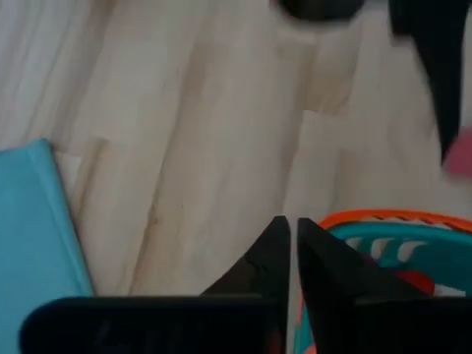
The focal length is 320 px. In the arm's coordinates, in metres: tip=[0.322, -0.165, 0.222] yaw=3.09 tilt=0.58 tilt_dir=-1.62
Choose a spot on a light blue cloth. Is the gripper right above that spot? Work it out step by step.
Light blue cloth: pixel (16, 265)
Spot straight below the gripper: (274, 247)
Gap right in the image: about -0.270 m
Gap up in the image: about -0.017 m
Image right, in the arm's axes = (cos(yaw), sin(yaw)) = (cos(3.09), sin(3.09)) = (-0.999, 0.052)
Image up, in the arm's axes = (-sin(yaw), cos(yaw)) = (-0.052, -0.999)
Move = gap right * image right + gap up * image up = -0.270 * (-0.999, 0.052) + (-0.017) * (-0.052, -0.999) = (0.271, 0.003) m
Target = tip + move = (0.322, -0.165) + (0.271, 0.003) = (0.593, -0.162) m
Length of the move = sqrt(0.271^2 + 0.003^2) = 0.271 m
Lined up (within 0.02 m)? 0.271 >= 0.02, so no
